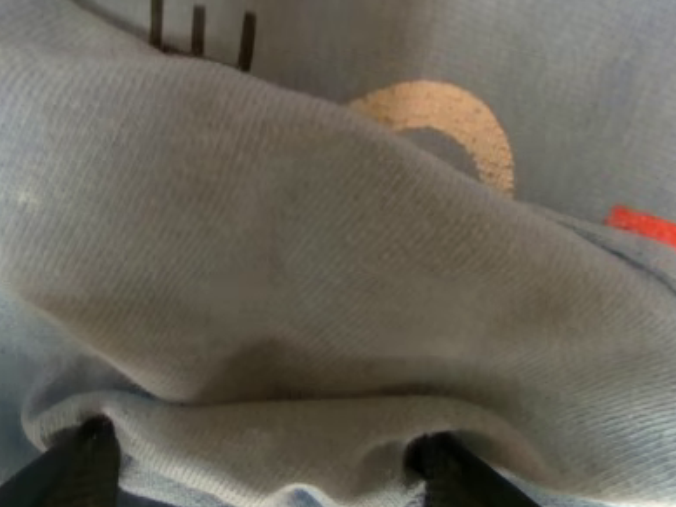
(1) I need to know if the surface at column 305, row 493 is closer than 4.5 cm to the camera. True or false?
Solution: False
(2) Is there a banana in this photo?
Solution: No, there is no banana in view.
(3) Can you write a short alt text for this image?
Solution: Close-up of folded grey fabric with a gripper at its lower edge.
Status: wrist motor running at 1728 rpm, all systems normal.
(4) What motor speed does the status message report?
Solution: The status message reports a motor speed of 1728 rpm.
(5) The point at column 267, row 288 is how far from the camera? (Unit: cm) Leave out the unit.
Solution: 8.4
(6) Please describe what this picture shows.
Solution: A close-up of greyish, finely ribbed fabric bunched into folds, with dark gripper tips at the bottom edge and parts of black, orange and red markings showing along the top and right.
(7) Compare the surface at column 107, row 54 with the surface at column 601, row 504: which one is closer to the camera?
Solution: surface at column 107, row 54
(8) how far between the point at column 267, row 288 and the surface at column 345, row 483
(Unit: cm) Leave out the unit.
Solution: 3.3
